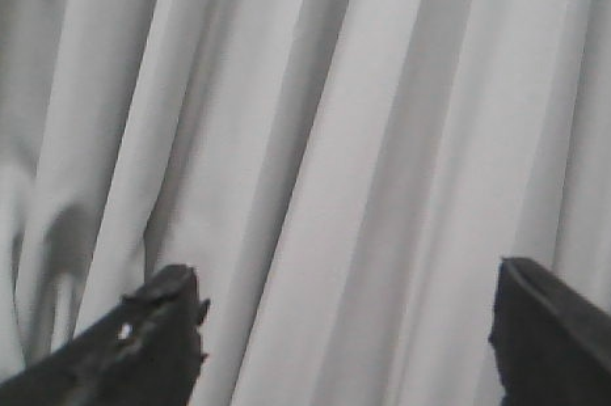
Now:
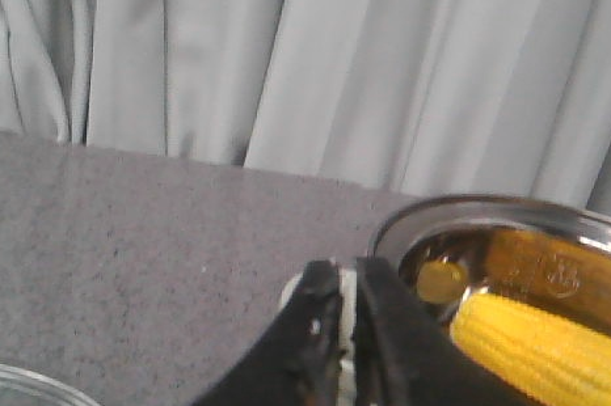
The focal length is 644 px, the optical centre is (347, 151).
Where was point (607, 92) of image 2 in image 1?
hidden
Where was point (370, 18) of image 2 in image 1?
[341, 316]
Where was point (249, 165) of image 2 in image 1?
out of view
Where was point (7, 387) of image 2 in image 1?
out of view
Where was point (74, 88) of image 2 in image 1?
hidden
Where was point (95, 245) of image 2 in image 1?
out of view
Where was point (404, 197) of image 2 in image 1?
out of view
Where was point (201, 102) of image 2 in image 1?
hidden
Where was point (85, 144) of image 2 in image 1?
out of view
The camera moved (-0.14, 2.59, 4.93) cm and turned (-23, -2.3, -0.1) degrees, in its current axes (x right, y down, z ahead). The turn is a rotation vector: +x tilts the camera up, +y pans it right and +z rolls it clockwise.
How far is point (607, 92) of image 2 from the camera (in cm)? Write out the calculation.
In image 1: hidden, so can't triangulate
Estimated depth: about 70.7 cm
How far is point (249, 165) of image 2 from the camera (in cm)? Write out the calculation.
In image 1: out of view, so can't triangulate
Estimated depth: about 69.8 cm
